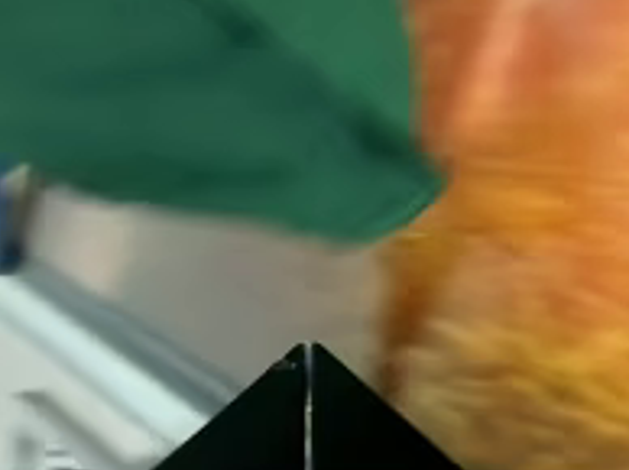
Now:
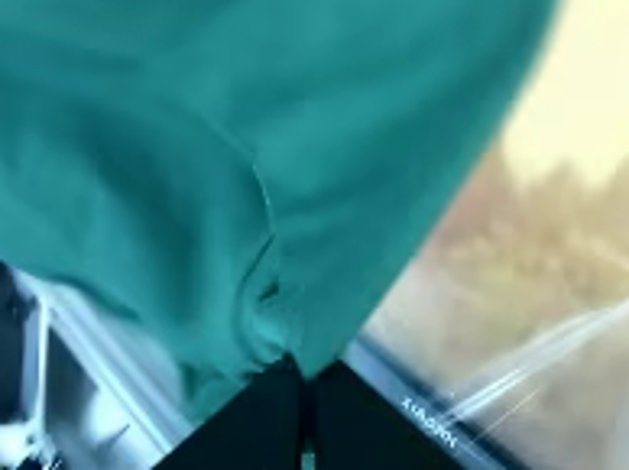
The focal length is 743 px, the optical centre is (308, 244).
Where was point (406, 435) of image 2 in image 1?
on the gripper
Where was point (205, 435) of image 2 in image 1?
on the gripper
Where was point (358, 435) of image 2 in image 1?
on the gripper
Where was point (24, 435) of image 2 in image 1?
out of view
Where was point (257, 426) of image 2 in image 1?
on the gripper
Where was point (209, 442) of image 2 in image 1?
on the gripper
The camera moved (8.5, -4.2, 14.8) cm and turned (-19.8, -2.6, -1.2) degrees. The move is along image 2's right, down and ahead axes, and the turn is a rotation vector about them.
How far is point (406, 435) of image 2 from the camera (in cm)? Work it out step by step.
In image 1: it moves with the camera, so can't triangulate
Estimated depth: about 13.9 cm
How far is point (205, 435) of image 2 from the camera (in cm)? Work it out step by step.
In image 1: it moves with the camera, so can't triangulate
Estimated depth: about 14.0 cm
